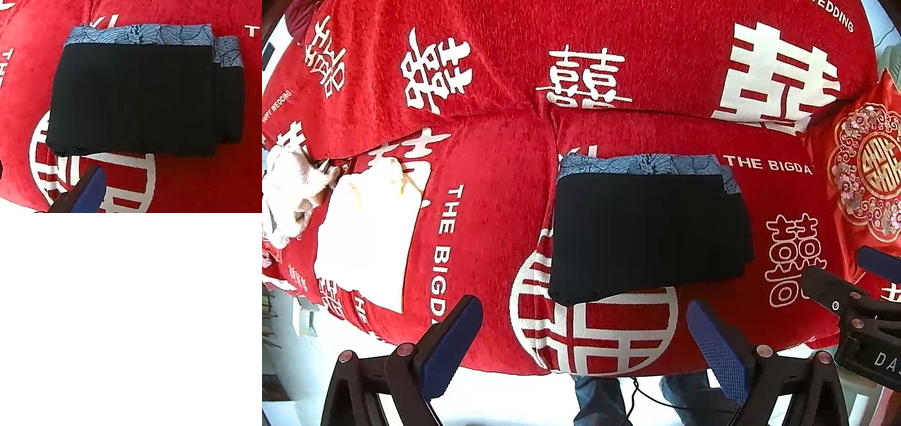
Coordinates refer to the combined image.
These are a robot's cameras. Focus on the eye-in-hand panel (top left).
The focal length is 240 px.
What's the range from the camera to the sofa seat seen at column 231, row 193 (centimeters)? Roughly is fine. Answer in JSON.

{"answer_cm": 33}

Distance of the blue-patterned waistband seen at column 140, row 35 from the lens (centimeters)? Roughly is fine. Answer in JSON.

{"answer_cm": 36}

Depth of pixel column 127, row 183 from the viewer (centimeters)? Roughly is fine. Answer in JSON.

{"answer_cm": 38}

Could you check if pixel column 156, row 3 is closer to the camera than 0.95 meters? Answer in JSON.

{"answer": true}

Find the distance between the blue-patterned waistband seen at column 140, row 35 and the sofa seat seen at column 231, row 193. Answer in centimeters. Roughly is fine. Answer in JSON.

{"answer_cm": 29}

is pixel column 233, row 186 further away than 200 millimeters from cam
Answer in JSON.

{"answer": true}

